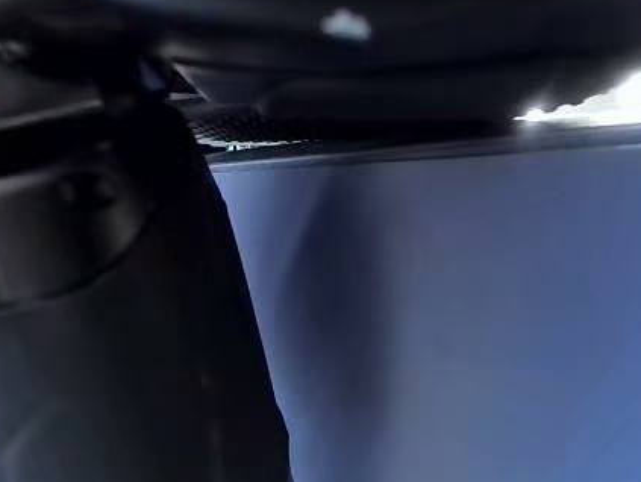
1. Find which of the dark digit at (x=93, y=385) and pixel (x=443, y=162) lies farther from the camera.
pixel (x=443, y=162)
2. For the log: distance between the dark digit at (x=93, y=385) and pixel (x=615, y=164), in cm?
8.4
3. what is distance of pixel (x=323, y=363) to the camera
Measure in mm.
98
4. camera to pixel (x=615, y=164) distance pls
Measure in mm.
78
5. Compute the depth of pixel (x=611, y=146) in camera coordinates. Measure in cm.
7.7
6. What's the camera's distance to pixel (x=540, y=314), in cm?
8.6
